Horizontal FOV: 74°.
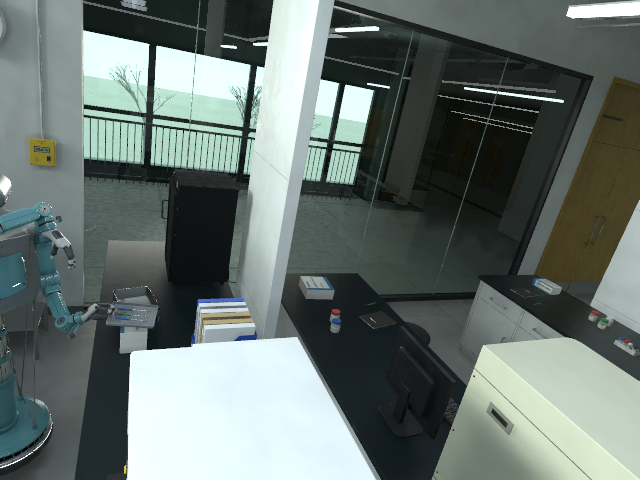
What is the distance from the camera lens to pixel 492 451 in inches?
51.55

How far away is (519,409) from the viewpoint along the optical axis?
122.5cm

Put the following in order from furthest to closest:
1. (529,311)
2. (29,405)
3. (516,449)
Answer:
(529,311), (29,405), (516,449)

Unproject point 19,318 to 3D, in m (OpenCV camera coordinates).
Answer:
(-2.178, 0.569, 3.061)

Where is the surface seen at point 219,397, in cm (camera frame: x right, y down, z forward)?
(-22.1, 34.6, 92.8)

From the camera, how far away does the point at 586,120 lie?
197.86 inches

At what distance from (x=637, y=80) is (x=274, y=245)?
17.403ft

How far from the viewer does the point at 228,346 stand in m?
1.102

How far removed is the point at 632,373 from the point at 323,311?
6.880 feet

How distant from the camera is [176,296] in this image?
2.630m

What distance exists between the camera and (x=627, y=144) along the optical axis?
5509mm

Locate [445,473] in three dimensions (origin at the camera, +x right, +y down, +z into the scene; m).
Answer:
(0.444, 0.827, 1.496)

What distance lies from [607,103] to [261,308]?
505.1 centimetres

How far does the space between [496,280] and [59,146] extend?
382.4cm

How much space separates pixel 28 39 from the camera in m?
2.827

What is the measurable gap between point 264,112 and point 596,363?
2056mm

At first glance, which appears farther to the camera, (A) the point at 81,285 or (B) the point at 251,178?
(A) the point at 81,285

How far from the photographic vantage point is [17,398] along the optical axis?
7.871 ft

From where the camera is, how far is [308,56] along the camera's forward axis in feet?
6.295

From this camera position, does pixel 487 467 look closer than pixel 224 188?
Yes

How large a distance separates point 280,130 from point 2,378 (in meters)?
1.866

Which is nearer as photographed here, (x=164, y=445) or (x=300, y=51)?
(x=164, y=445)

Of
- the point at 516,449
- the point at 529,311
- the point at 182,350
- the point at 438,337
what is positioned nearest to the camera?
the point at 182,350
